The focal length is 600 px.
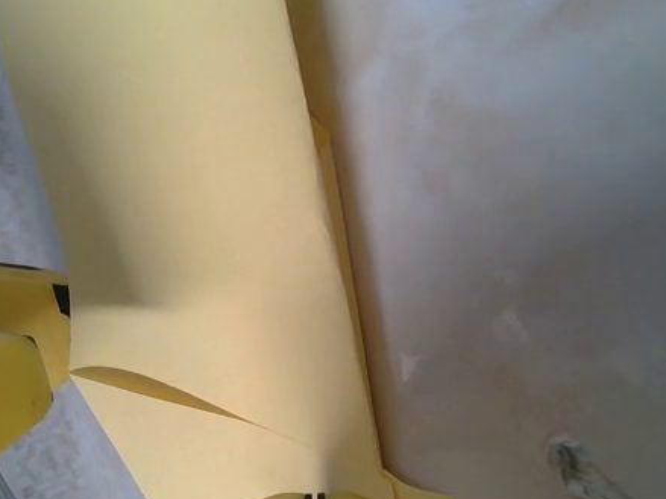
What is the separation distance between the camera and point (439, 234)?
69 millimetres

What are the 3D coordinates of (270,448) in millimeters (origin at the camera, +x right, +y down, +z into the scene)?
(-11, 36, 106)

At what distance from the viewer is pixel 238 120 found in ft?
0.30

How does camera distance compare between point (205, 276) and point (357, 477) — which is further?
point (205, 276)

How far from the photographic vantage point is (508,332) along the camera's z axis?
0.210 feet

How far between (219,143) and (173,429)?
0.256 feet

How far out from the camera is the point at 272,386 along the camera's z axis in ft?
0.33

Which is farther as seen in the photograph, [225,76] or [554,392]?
[225,76]

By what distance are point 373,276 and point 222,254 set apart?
0.04 m

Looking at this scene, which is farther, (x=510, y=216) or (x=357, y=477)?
(x=357, y=477)

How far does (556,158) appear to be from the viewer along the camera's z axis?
0.186 ft

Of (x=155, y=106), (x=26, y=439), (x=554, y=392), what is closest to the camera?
(x=554, y=392)

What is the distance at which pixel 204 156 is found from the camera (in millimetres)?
101

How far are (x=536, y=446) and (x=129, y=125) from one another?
0.314 ft

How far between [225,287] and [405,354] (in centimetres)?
4.1

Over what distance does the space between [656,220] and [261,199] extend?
5.6 cm

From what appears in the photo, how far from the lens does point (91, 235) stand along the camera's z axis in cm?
15.2

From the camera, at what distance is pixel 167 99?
0.11 m

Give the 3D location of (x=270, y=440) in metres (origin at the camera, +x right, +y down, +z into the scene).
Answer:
(-0.011, 0.034, 0.105)

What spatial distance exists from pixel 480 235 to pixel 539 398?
18 mm

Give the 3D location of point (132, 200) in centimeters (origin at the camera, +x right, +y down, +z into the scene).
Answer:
(-4.3, -1.0, 12.7)

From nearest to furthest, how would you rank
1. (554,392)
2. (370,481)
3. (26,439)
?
(554,392), (370,481), (26,439)

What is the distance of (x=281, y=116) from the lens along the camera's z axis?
0.09 metres
